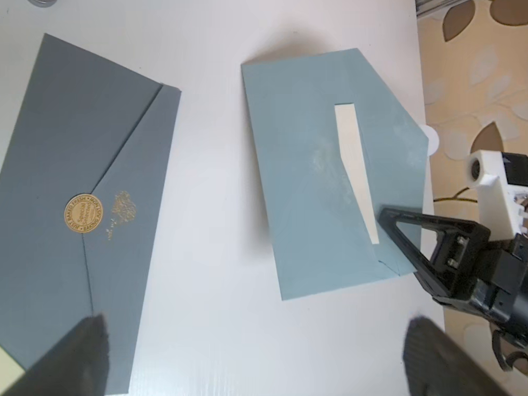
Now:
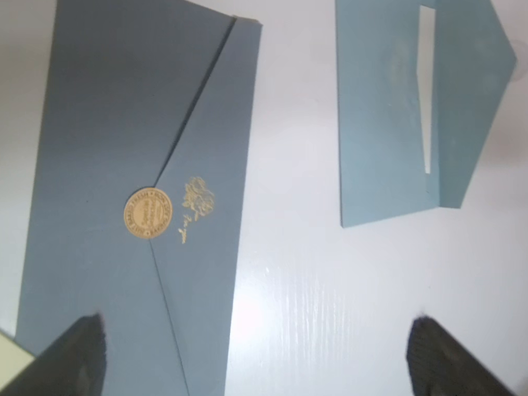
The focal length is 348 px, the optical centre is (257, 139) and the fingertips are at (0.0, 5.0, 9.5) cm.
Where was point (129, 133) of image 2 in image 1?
[76, 152]
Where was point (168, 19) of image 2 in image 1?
[114, 79]
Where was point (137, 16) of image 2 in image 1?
[92, 74]
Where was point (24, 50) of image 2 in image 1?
[7, 85]
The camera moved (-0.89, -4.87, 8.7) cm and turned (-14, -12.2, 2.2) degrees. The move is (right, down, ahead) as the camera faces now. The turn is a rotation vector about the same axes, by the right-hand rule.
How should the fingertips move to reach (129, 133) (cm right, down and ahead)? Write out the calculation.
Match in image 1: (76, 152)
Lens distortion: small
Corrected for the turn = (76, 152) rotated by (14, 12.2, -2.2) degrees = (159, 73)
Disparity in y = 73 - 133 = -60 px
Pixels from centre = 73 - 139 = -66 px
Depth = (focal length * move down - pixels from centre * move ahead) / disparity = (348 * (-4.87) - (-66) * 8.7) / (-60) = (-1694.76 - (-574.2)) / (-60) = -1120.56 / (-60) = 18.7 cm
Right of the camera = (x - centre x) * depth / focal length = (129 - 257) * 18.7 / 348 = -6.9 cm
Down from the camera = (y - centre y) * depth / focal length = (133 - 139) * 18.7 / 348 = -0.3 cm
Offset = (right, down, depth) - fingertips = (-6.9, -0.3, 18.7) - (0.0, 5.0, 9.5) = (-6.9, -5.3, 9.2) cm
Would closing now pinch that exact spot? no
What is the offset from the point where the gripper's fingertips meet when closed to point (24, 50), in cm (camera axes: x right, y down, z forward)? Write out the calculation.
Match in image 1: (7, 85)
Lens distortion: small
Corrected for the turn = (7, 85) rotated by (14, 12.2, -2.2) degrees = (91, 13)
Disparity in x = 91 - 24 = 67 px
Pixels from centre = 91 - 257 = -166 px
Depth = (focal length * move right - pixels from centre * move ahead) / disparity = (348 * (-0.89) - (-166) * 8.7) / 67 = (-309.72 - (-1444.2)) / 67 = 1134.48 / 67 = 16.9 cm
Right of the camera ~ -11.3 cm
Down from the camera ~ -4.0 cm
Offset = (right, down, depth) - fingertips = (-11.3, -4.0, 16.9) - (0.0, 5.0, 9.5) = (-11.3, -9.0, 7.4) cm
Would closing now pinch that exact spot? no
